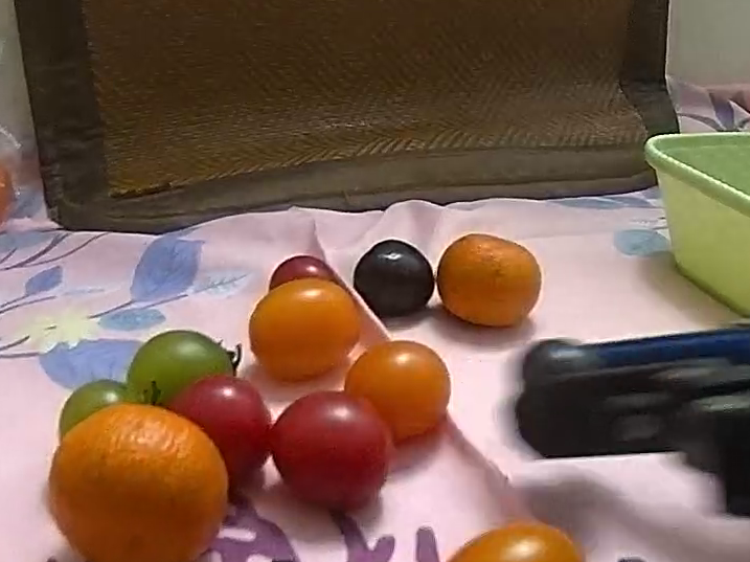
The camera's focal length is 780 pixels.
Shove the orange at 136,486 toward the red tomato at 334,448: does it go left or right in this picture? Right
To put a marker next to the orange at 136,486 on the side nearest the red tomato at 334,448, should it go on the right or left of the orange at 136,486 in the photo? Right
